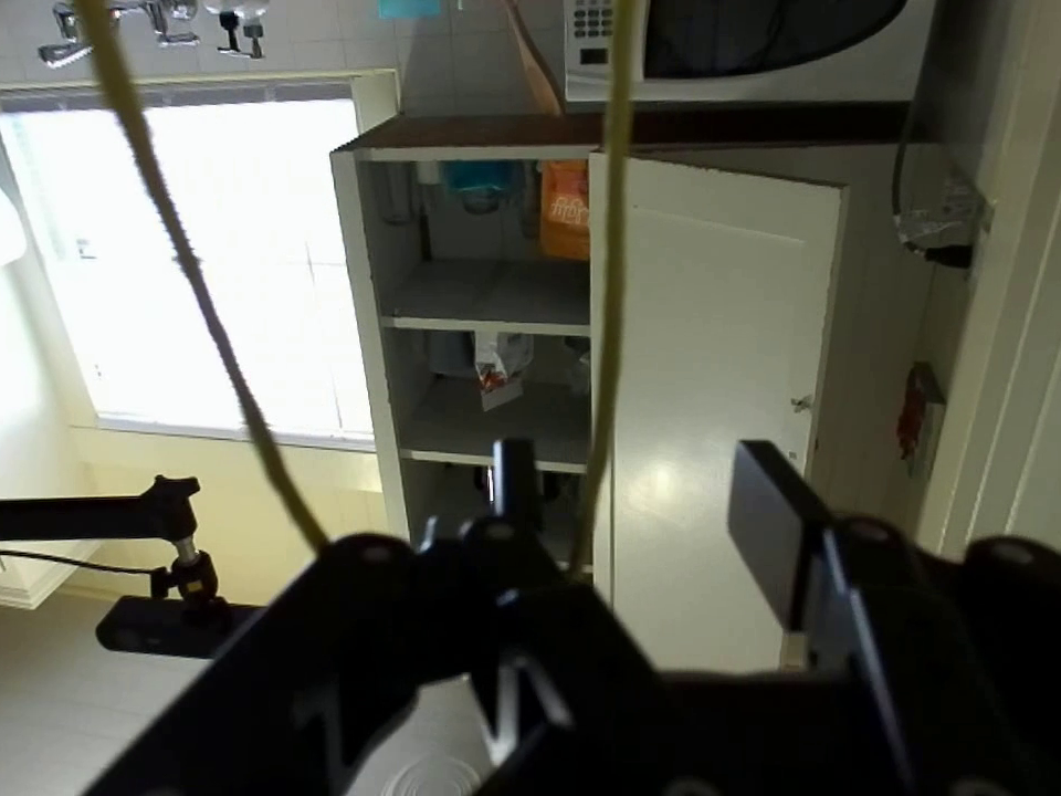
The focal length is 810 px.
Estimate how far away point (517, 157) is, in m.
1.310
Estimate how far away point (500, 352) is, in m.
1.528
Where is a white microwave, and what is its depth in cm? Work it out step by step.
Position in the image: (724, 51)
Edge pixels: (565, 51), (923, 51)
Apparent size = 923 - 565 = 358 px
True size ≈ 44.7 cm
Distance from the camera = focal length * true size / apparent size = 810 * 44.7 / 358 = 101.1 cm
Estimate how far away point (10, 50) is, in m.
1.786
